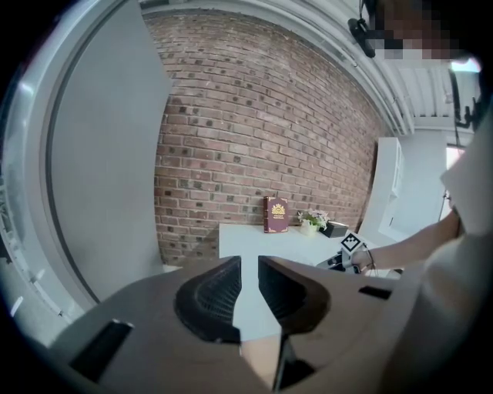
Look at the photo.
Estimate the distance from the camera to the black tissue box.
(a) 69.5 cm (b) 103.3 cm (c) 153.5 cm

(a) 69.5 cm

